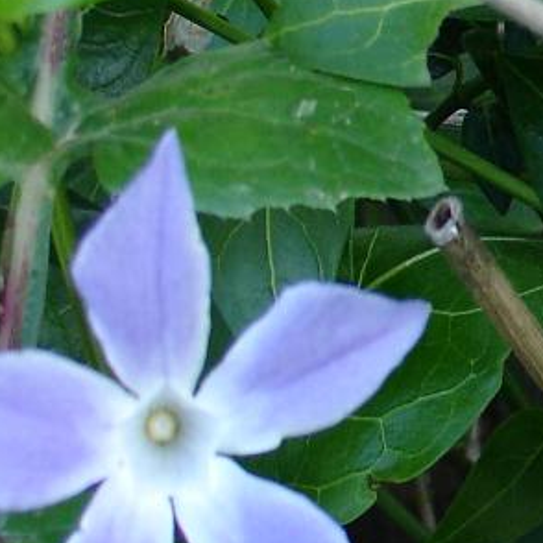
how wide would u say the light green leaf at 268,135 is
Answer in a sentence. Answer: I'd estimate 1.3 cm.
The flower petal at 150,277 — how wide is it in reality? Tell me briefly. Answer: Around 1.0 cm across.
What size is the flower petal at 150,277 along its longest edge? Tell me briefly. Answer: Roughly 2.0 cm.
